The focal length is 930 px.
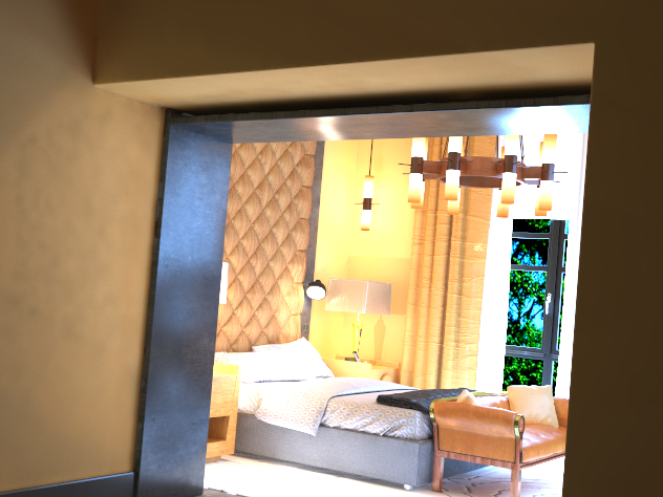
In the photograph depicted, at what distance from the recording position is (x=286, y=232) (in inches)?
323

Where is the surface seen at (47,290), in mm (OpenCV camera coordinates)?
(-1375, 206, 4435)

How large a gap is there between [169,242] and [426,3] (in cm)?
211

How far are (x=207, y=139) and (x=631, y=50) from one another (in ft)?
8.93

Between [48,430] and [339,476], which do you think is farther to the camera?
[339,476]

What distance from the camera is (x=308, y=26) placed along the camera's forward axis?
4013 millimetres

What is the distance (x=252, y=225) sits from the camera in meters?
7.81

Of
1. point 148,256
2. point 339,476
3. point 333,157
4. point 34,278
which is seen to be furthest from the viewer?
point 333,157

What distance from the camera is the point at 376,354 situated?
29.8 feet

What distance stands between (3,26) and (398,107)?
184 centimetres

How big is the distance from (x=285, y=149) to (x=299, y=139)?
9.55ft

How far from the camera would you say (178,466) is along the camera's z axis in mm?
5272

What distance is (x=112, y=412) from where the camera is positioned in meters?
4.85

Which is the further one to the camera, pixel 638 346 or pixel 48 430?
pixel 48 430

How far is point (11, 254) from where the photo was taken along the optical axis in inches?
167

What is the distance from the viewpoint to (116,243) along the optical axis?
190 inches

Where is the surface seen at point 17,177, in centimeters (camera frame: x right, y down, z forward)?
(-146, -33, 425)

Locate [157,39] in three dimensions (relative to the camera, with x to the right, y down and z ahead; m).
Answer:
(-0.84, -1.01, 4.45)

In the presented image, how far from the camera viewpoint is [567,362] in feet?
26.5

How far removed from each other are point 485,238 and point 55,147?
488cm

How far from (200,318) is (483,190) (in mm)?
3891

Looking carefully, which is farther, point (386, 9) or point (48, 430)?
point (48, 430)

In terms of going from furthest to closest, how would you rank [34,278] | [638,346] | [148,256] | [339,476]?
[339,476] > [148,256] > [34,278] > [638,346]
